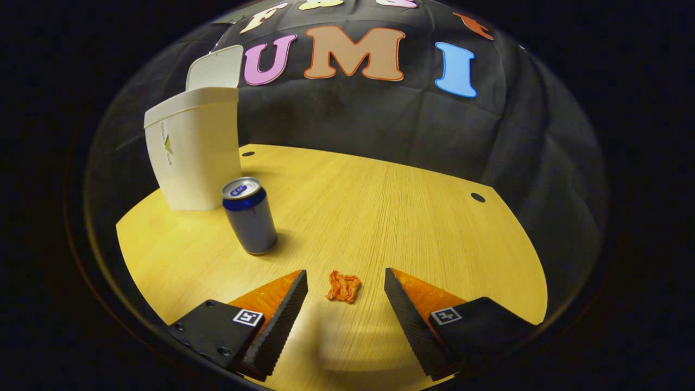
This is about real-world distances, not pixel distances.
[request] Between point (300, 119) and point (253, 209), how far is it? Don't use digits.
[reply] Fifty-eight centimetres
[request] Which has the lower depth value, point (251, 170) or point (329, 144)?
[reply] Point (251, 170)
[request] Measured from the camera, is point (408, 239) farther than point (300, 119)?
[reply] No
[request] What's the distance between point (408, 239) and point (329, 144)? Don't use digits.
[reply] Fifty-three centimetres
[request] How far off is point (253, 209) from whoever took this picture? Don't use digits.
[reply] Twenty centimetres
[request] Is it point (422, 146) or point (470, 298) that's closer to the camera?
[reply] Point (470, 298)
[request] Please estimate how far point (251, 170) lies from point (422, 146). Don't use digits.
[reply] Fifty-nine centimetres
